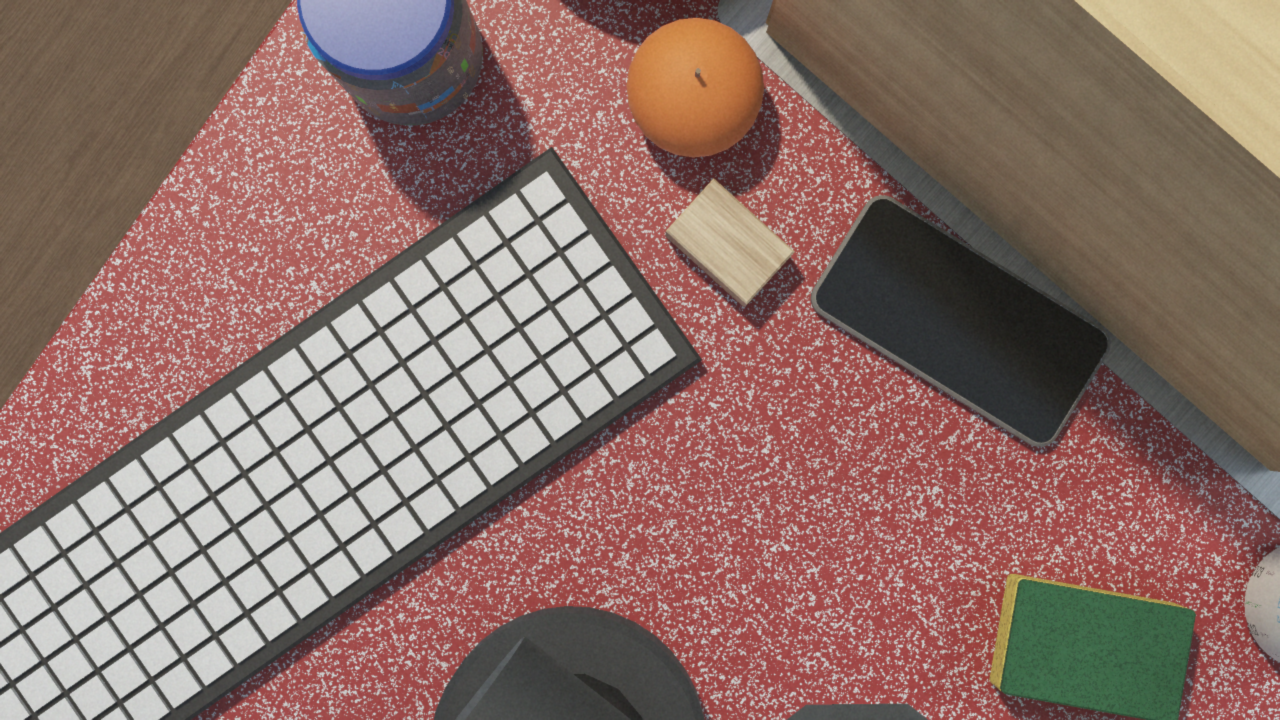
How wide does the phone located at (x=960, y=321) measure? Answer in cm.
Approximately 6.8 cm.

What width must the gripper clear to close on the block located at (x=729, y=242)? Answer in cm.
My estimate is 3.7 cm.

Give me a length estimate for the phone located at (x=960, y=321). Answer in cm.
Somewhere around 14.2 cm.

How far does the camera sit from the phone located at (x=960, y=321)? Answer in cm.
About 80.8 cm from the camera.

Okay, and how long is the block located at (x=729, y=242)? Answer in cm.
Roughly 5.3 cm.

